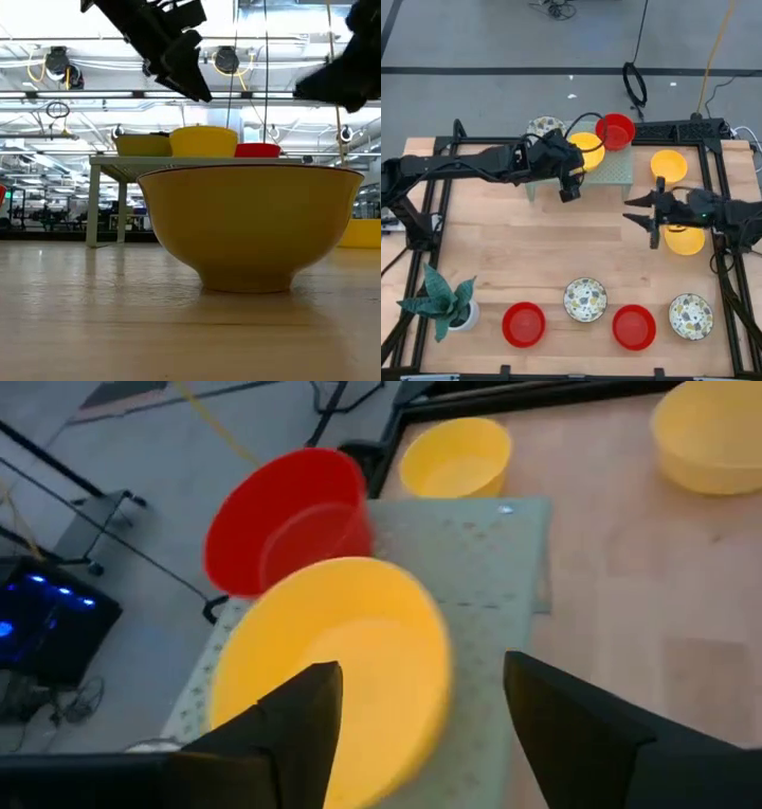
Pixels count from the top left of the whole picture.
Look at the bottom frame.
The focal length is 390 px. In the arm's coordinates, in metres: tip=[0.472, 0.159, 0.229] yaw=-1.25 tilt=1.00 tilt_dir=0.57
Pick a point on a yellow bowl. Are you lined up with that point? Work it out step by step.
Yellow bowl: at (381, 666)
Spot straight below the gripper: (475, 743)
Gap right in the picture ≈ -0.039 m
Gap up in the picture ≈ 0.036 m
Picture right, in the arm's axes = (cos(yaw), sin(yaw)) = (cos(-1.25), sin(-1.25)) = (0.315, -0.949)
Picture up, in the arm's axes = (-sin(yaw), cos(yaw)) = (0.949, 0.315)
Move = gap right × picture right + gap up × picture up = -0.039 × (0.315, -0.949) + 0.036 × (0.949, 0.315) = (0.022, 0.048) m
Target = tip + move = (0.472, 0.159) + (0.022, 0.048) = (0.494, 0.207) m
Length of the move = √(0.022² + 0.048²) = 0.053 m
Lined up (within 0.02 m)? 0.053 ≥ 0.02, so no
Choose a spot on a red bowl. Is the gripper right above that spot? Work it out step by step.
Red bowl: at (285, 517)
Spot straight below the gripper: (475, 743)
Gap right in the picture ≈ -0.117 m
Gap up in the picture ≈ 0.172 m
Picture right, in the arm's axes = (cos(yaw), sin(yaw)) = (cos(-1.25), sin(-1.25)) = (0.315, -0.949)
Picture up, in the arm's axes = (-sin(yaw), cos(yaw)) = (0.949, 0.315)
Move = gap right × picture right + gap up × picture up = -0.117 × (0.315, -0.949) + 0.172 × (0.949, 0.315) = (0.126, 0.165) m
Target = tip + move = (0.472, 0.159) + (0.126, 0.165) = (0.598, 0.324) m
Length of the move = √(0.126² + 0.165²) = 0.208 m
Lined up (within 0.02 m)? 0.208 ≥ 0.02, so no
